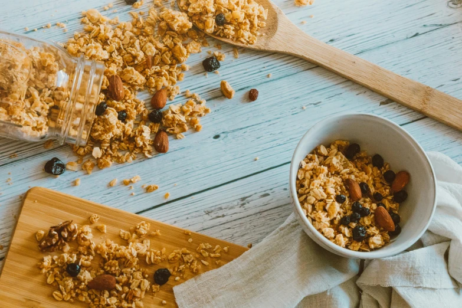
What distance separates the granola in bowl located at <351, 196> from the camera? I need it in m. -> 0.514 metres
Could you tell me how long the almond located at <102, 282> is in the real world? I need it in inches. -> 0.9 inches
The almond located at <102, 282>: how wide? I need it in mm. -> 12 millimetres
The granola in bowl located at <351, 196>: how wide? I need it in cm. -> 9.5 centimetres
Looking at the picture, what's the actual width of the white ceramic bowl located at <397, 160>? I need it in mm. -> 117 millimetres
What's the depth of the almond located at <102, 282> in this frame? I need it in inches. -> 20.5 inches
